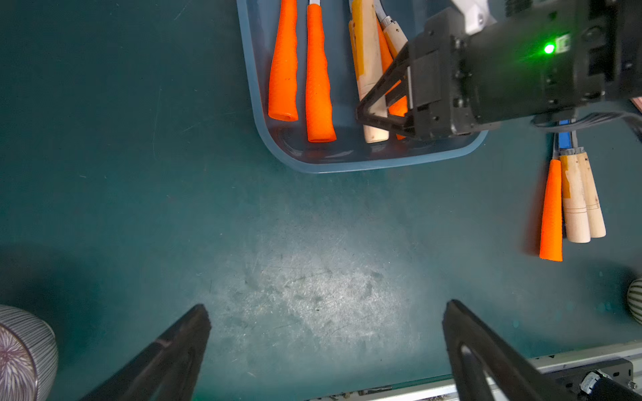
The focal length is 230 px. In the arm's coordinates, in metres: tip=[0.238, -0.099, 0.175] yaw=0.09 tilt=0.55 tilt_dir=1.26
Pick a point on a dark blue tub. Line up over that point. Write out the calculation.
Dark blue tub: pixel (313, 166)
Spot straight below the gripper: (284, 247)
Offset right in the picture ≈ 0.018 m
Offset up in the picture ≈ 0.077 m
Picture right, in the arm's axes = (cos(yaw), sin(yaw)) = (cos(0.09), sin(0.09)) = (0.996, 0.090)
Picture up, in the arm's axes = (-sin(yaw), cos(yaw)) = (-0.090, 0.996)
Move = offset right × picture right + offset up × picture up = 0.018 × (0.996, 0.090) + 0.077 × (-0.090, 0.996) = (0.011, 0.078) m
Goal = tip + move = (0.238, -0.099) + (0.011, 0.078) = (0.249, -0.021) m
Length of the move = √(0.011² + 0.078²) = 0.079 m
Lined up already (within 0.02 m)? 0.079 ≥ 0.02, so no
